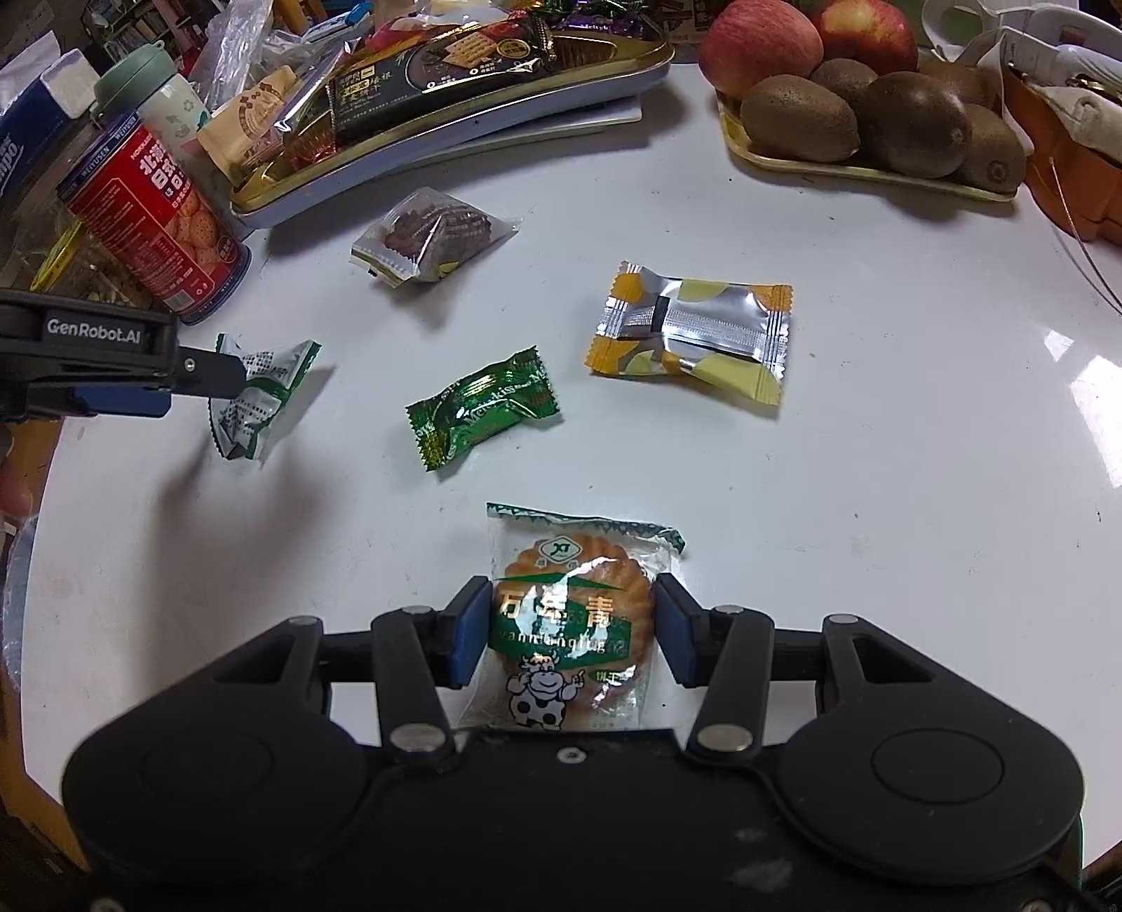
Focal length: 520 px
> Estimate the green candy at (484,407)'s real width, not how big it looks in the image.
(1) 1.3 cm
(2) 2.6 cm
(2) 2.6 cm
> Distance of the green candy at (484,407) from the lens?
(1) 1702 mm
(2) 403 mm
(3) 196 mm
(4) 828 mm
(3) 196 mm
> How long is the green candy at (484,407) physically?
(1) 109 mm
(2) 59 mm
(2) 59 mm
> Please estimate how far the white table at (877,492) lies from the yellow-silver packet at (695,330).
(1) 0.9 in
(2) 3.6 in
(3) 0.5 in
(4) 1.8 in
(2) 3.6 in
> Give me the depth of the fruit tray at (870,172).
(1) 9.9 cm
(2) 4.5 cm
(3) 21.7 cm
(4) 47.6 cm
(3) 21.7 cm
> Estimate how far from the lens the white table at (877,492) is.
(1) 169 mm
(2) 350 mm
(1) 169 mm
